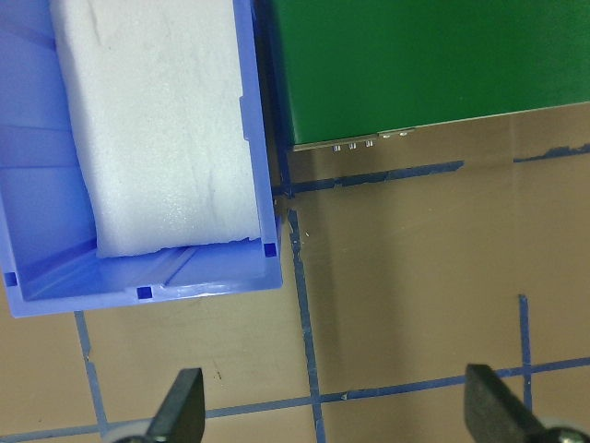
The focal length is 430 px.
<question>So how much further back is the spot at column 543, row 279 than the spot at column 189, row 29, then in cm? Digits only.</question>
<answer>8</answer>
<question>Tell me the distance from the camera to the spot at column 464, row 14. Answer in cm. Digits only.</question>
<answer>35</answer>
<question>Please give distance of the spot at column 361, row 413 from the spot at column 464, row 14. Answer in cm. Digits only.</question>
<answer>42</answer>
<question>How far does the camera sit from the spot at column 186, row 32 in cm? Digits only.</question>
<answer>39</answer>
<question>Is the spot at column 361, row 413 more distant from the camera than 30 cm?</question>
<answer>yep</answer>
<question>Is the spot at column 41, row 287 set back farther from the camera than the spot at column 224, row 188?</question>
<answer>nope</answer>
